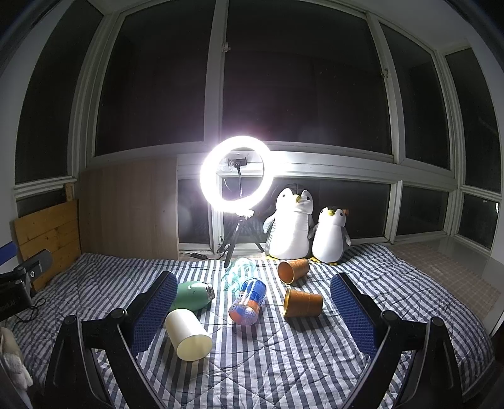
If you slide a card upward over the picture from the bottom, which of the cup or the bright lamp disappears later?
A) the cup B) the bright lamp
B
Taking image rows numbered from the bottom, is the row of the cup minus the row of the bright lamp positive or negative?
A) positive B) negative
B
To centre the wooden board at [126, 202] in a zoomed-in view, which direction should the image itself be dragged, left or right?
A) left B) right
B
